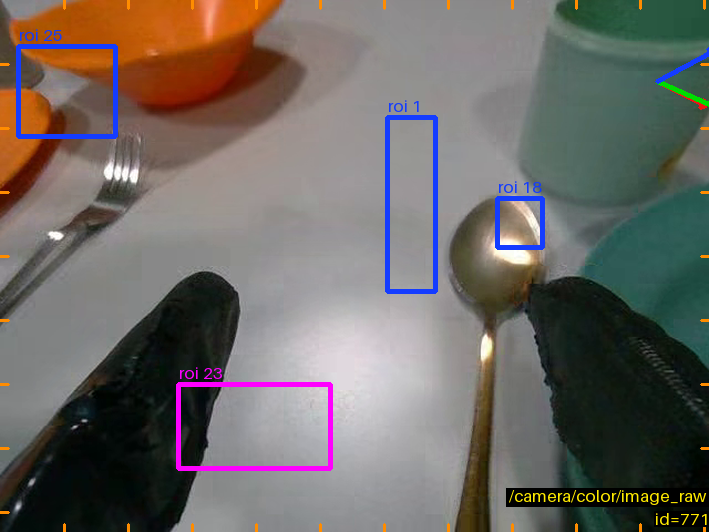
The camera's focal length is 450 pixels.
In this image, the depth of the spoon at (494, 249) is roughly one hundred ninety-six millimetres.
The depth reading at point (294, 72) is three hundred thirty-six millimetres.
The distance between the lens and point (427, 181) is two hundred forty-three millimetres.
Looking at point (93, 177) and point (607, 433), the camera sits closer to point (607, 433).
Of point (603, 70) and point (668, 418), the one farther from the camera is point (603, 70).
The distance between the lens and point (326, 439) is one hundred fifty-five millimetres.
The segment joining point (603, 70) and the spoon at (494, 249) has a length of eighty millimetres.
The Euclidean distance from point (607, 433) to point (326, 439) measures one hundred three millimetres.
